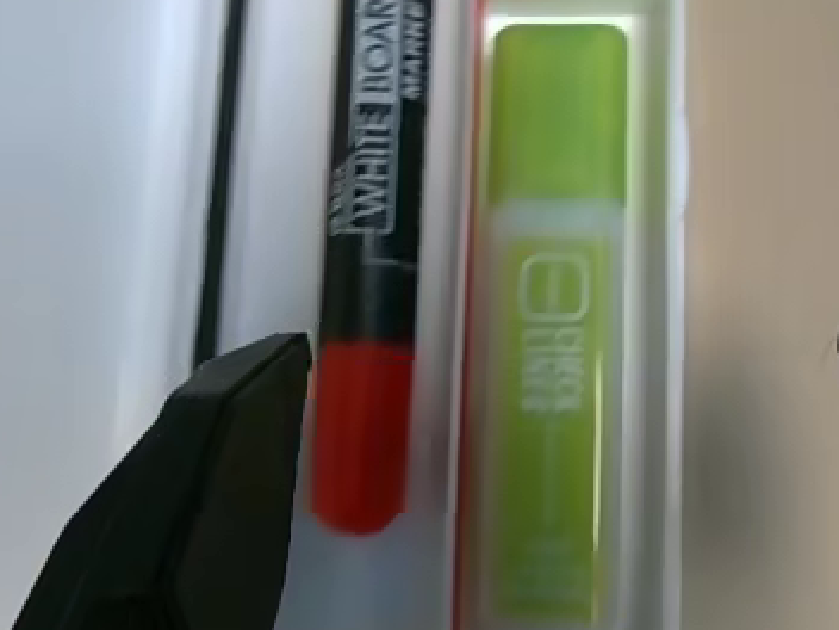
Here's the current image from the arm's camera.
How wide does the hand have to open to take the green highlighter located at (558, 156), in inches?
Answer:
0.9 inches
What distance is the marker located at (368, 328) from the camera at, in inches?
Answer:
6.4 inches
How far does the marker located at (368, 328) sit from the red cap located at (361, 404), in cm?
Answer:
1.3 centimetres
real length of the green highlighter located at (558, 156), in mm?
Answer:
108 millimetres
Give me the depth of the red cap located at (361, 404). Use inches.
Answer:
6.3 inches
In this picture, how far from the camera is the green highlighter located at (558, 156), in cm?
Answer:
17.1 centimetres
